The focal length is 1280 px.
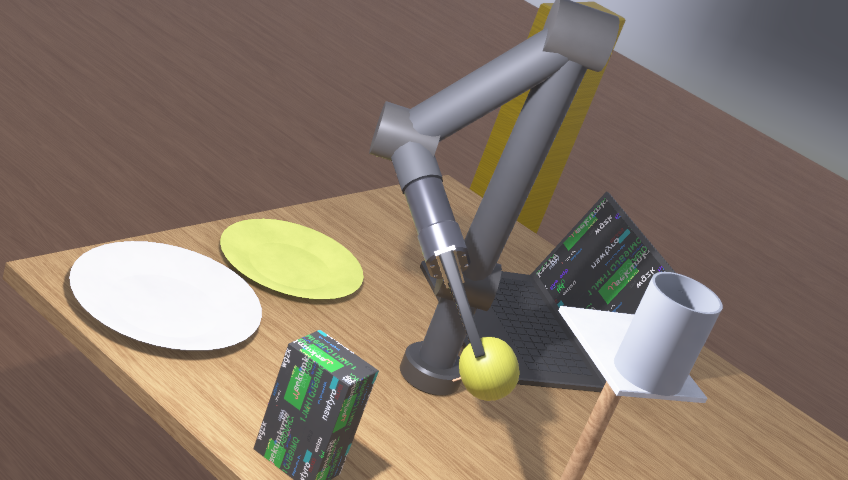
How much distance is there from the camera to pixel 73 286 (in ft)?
5.528

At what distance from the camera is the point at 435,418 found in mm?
1736

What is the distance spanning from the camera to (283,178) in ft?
12.679

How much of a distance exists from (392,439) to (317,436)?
0.640ft

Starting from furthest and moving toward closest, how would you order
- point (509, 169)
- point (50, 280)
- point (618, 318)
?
point (50, 280), point (509, 169), point (618, 318)

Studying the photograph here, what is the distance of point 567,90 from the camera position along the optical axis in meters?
1.525

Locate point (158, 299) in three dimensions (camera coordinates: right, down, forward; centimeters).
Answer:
(-36.6, 8.2, 176.1)

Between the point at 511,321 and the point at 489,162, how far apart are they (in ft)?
3.220

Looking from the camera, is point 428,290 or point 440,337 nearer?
point 440,337

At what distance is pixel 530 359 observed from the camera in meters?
1.934

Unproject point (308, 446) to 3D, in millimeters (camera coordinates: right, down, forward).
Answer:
(-136, 242, 1499)

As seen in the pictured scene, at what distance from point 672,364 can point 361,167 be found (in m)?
2.862

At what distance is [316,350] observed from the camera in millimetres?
1487

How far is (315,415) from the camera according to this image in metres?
1.482

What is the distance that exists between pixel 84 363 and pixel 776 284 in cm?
255.6

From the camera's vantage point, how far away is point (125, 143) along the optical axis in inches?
146.62
